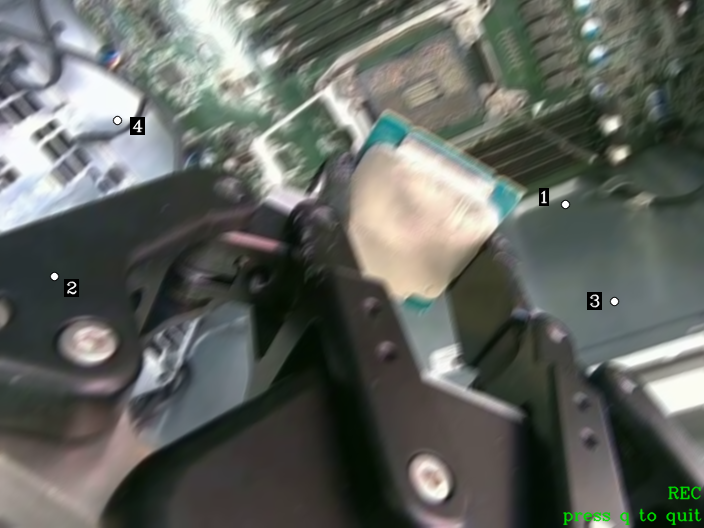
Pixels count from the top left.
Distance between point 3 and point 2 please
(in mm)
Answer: 234
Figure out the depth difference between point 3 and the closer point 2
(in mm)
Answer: 170
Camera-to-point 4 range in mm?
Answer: 324
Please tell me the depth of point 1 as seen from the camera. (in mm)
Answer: 310
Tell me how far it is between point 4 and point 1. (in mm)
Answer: 279
